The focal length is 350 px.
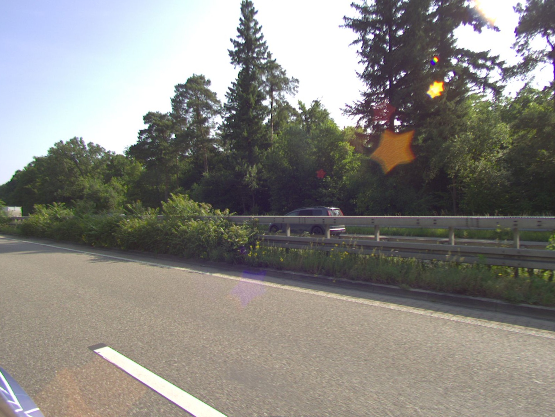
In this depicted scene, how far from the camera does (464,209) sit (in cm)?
2833

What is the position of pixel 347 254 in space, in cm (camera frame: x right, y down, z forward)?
(162, 103, 794)

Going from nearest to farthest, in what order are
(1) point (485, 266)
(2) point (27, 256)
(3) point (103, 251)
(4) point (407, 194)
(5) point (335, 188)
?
(1) point (485, 266)
(2) point (27, 256)
(3) point (103, 251)
(4) point (407, 194)
(5) point (335, 188)

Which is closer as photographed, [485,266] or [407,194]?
[485,266]

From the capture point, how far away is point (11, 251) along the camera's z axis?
15.0 m

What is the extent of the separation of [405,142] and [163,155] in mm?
36519

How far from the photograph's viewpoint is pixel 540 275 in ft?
18.0

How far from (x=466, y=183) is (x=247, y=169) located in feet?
87.1

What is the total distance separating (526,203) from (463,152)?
5.73 metres

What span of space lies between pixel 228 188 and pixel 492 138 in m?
31.2

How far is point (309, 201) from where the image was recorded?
127 feet

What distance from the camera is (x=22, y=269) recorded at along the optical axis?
9.58m

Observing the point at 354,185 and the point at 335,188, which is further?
the point at 335,188

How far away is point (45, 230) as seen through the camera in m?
20.7

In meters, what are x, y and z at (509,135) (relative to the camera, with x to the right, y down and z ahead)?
(17.29, -5.29, 25.76)

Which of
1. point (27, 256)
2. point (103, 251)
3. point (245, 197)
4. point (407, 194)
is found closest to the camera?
point (27, 256)

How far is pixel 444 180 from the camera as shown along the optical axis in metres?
32.9

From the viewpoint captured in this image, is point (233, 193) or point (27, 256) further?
point (233, 193)

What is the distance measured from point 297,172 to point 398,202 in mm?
11649

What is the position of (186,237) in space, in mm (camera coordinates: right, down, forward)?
(-2873, 872, 10876)

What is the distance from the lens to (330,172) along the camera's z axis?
3875cm

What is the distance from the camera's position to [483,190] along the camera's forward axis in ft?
89.3

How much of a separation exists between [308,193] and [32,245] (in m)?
26.0
